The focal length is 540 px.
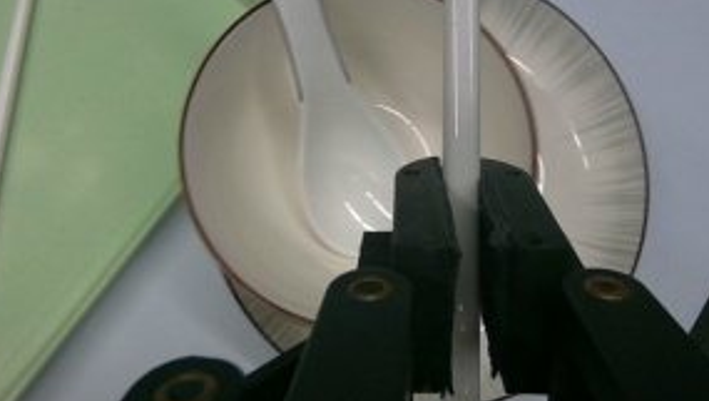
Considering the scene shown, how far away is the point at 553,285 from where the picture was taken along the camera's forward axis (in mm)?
73

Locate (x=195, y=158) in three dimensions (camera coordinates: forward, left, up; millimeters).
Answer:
(176, 49, 14)

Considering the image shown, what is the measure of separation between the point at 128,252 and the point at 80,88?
0.075 metres

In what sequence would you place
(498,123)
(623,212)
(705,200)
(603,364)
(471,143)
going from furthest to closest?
(705,200) → (623,212) → (498,123) → (471,143) → (603,364)

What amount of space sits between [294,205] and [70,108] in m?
0.108

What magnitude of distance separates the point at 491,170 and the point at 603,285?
0.033 m

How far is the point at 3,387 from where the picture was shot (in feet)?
0.756

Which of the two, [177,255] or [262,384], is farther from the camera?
[177,255]

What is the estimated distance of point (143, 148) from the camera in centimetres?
23.9

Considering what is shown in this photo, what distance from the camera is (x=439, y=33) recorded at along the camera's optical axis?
0.622 ft

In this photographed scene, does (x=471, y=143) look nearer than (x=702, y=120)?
Yes

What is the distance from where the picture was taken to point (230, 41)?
0.577ft

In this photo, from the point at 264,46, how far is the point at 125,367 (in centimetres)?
14.3

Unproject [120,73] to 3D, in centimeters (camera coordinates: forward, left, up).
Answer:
(24.2, 10.0, 5.5)

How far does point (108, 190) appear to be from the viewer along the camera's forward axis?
0.237m

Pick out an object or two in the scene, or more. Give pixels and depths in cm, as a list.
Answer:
- cream bowl (247, 160): 19.9 cm
- white spoon (322, 123): 19.8 cm
- ribbed plate (595, 123): 22.9 cm
- white chopstick (461, 23): 8.8 cm

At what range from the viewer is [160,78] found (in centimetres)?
24.3

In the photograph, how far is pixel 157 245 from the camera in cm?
23.9
